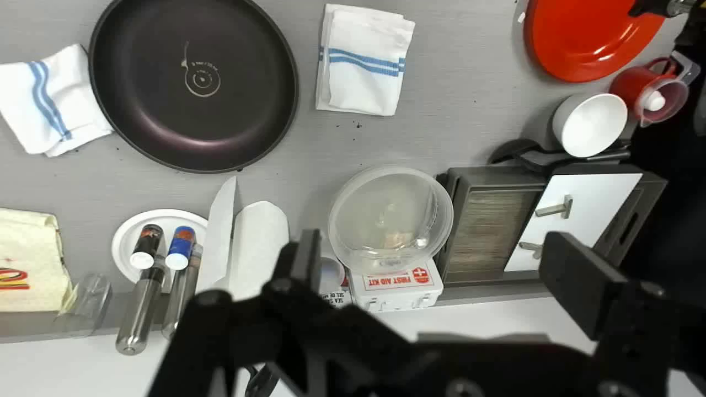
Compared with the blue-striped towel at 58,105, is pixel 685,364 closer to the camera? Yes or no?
Yes.
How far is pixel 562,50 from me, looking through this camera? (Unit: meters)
Roughly 0.735 meters.
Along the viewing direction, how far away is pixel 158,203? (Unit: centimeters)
Roughly 80.2 centimeters.
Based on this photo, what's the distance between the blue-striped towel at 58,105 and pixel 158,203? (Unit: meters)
Roughly 0.239 meters.
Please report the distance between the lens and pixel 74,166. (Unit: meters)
Roughly 0.734 meters.
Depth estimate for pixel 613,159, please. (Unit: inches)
Roughly 33.8 inches.
